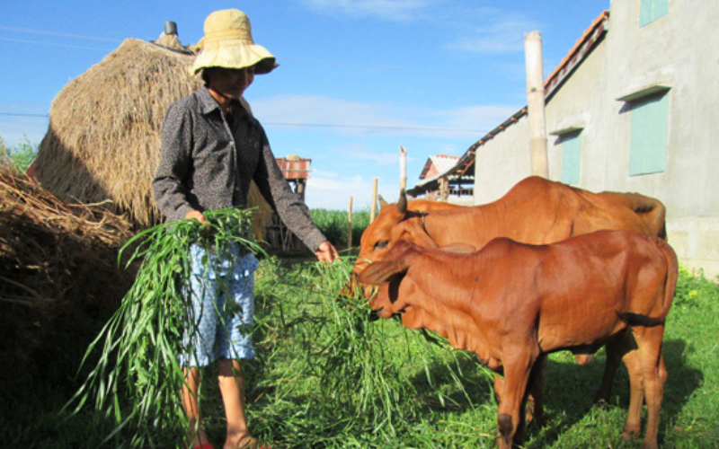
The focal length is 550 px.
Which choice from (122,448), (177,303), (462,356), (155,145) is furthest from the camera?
(155,145)

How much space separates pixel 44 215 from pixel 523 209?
341cm

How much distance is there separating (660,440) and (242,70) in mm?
3308

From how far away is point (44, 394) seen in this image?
149 inches

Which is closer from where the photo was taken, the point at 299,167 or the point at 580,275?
the point at 580,275

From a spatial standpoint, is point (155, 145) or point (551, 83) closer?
point (155, 145)

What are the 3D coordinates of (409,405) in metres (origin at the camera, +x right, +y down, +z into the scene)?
(0.30, 1.10, 3.33)

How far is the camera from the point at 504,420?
2609 millimetres

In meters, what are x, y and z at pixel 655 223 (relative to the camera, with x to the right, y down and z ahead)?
(2.41, -0.01, 4.44)

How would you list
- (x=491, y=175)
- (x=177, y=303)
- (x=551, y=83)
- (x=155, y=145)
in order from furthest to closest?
(x=491, y=175) > (x=551, y=83) > (x=155, y=145) > (x=177, y=303)

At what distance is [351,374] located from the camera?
3.15 meters

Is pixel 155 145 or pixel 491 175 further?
pixel 491 175

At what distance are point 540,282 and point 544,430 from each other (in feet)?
3.92

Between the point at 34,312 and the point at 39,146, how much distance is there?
5658mm

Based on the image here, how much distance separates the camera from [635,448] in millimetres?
3232

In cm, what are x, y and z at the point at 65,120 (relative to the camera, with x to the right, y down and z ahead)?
(-434, -153, 805)

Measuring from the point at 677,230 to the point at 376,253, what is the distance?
7456mm

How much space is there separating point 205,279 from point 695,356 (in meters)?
4.49

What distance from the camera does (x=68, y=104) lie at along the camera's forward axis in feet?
26.9

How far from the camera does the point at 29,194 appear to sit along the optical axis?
4.02 metres

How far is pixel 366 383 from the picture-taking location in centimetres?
305

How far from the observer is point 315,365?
3.14m

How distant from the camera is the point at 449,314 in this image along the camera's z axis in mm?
2871
